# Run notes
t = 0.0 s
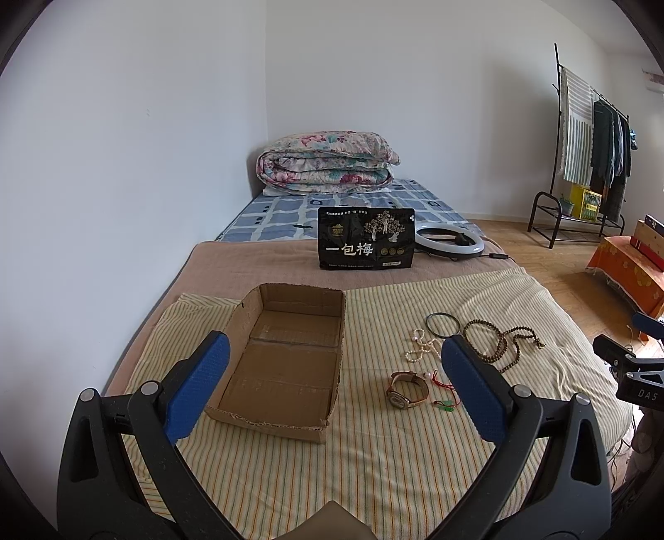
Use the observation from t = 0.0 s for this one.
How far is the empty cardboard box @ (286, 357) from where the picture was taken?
Roughly 38.5 cm.

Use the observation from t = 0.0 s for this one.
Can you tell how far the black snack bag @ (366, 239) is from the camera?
Roughly 61.0 cm.

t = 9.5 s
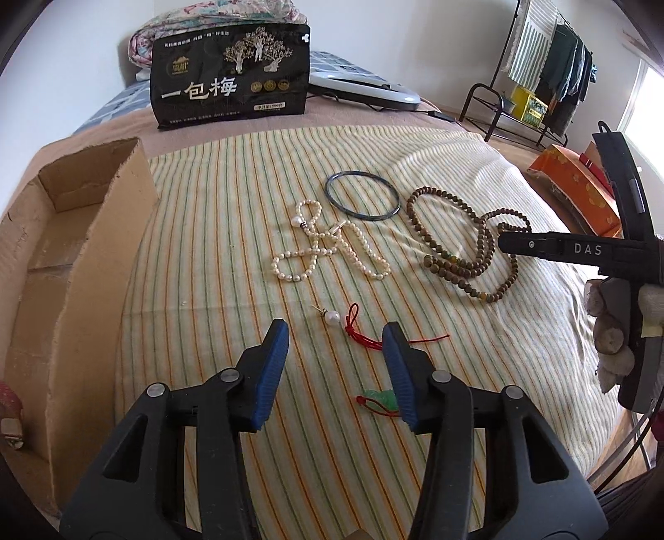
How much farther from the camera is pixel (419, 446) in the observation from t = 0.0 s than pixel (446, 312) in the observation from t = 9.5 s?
8.7 cm.

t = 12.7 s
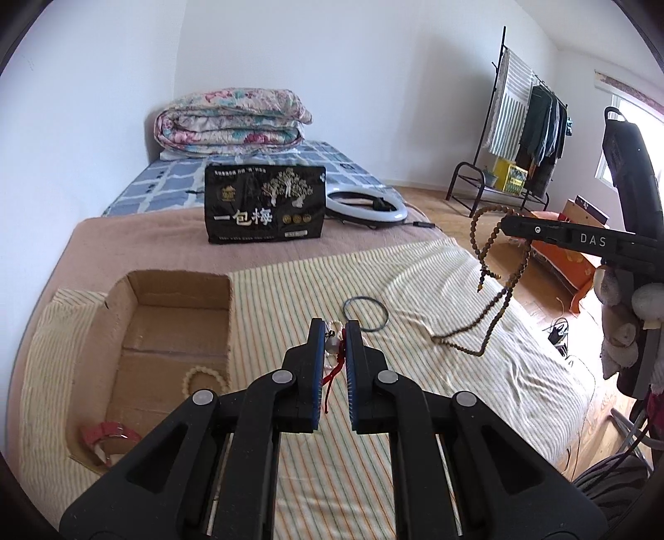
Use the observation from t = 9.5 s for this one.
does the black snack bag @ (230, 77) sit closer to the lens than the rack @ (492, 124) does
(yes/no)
Yes.

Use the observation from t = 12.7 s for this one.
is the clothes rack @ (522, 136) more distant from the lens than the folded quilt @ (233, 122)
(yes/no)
Yes.

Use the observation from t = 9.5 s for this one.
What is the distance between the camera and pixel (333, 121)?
Roughly 34.1 cm.

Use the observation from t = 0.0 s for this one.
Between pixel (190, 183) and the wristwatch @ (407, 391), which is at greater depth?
Pixel (190, 183).

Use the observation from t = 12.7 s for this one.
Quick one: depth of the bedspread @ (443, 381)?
Roughly 29.5 cm.

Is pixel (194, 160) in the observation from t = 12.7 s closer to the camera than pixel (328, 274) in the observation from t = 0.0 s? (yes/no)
No.

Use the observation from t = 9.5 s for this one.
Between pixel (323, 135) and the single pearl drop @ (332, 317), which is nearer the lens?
The single pearl drop @ (332, 317).

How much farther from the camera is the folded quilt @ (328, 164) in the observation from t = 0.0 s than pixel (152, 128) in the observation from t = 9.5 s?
97.0 cm.

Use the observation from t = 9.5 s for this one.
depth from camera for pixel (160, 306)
Roughly 13.4 cm.

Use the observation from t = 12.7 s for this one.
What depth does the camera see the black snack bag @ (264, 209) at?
Roughly 47.1 cm.

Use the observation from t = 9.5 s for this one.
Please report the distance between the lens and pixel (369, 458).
Roughly 10.3 cm.

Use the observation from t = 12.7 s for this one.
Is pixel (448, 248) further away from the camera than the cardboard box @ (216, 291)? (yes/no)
Yes.

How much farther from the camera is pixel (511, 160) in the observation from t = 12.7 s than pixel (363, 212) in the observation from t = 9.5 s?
155.8 cm.

